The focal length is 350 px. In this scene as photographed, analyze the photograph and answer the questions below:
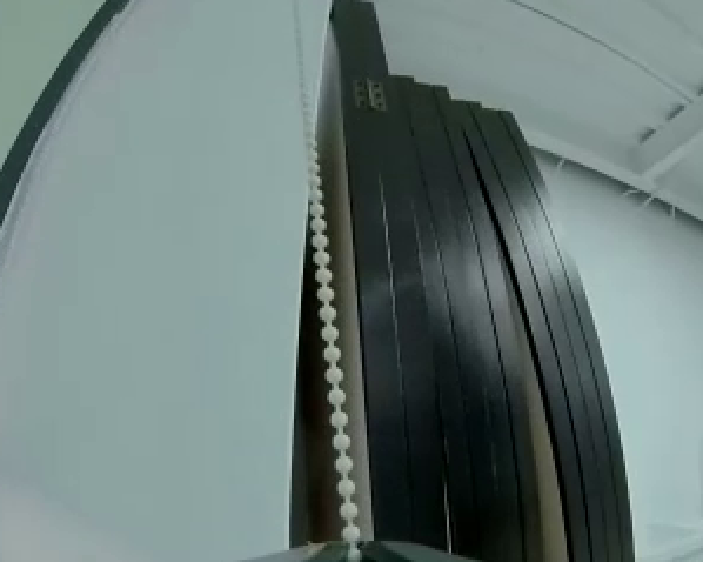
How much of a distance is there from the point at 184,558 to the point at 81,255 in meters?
0.22

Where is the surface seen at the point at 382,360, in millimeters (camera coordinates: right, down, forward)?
(24, 61, 270)

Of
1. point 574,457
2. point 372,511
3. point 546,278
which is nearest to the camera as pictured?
point 372,511

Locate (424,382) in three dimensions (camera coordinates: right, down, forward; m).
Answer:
(0.058, 0.078, 0.270)

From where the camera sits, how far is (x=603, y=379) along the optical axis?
425 millimetres

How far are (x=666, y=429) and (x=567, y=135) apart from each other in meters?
1.59

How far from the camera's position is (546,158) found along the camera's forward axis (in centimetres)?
183.4

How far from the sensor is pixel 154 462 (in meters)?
0.18

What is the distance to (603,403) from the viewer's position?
1.347 ft

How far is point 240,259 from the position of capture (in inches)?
9.44

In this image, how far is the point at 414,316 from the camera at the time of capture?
0.29 m

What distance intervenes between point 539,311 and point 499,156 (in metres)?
0.26

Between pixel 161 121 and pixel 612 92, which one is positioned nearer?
pixel 161 121

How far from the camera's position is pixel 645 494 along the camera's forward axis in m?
1.14

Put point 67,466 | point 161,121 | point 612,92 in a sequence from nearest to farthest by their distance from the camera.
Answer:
point 67,466 → point 161,121 → point 612,92

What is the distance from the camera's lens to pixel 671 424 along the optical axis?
1330 mm

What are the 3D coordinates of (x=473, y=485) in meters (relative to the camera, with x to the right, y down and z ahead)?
(0.140, 0.220, 0.337)

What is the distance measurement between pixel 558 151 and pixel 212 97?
1976 mm

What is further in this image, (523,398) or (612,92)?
(612,92)

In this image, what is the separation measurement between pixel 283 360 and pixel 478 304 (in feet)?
0.97

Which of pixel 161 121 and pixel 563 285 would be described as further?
pixel 563 285

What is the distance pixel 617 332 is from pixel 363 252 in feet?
5.70

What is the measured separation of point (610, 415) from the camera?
0.41 metres
